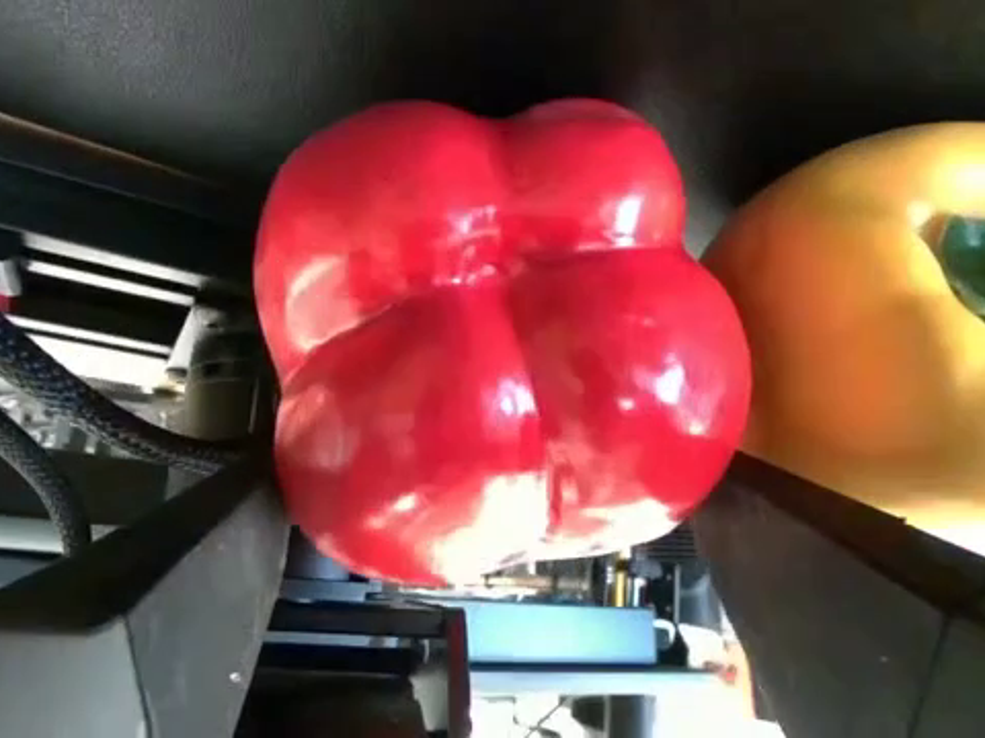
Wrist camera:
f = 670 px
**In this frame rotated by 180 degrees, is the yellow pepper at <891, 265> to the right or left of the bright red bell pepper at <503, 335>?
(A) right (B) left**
(B)

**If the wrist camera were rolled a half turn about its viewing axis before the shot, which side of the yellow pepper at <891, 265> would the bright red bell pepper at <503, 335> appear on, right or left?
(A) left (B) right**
(B)

